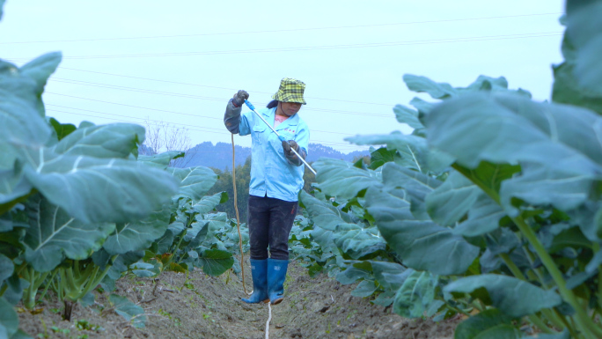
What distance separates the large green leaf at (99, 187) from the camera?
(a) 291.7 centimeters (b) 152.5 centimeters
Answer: a
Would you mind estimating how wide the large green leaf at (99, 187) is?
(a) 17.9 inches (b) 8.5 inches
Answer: b
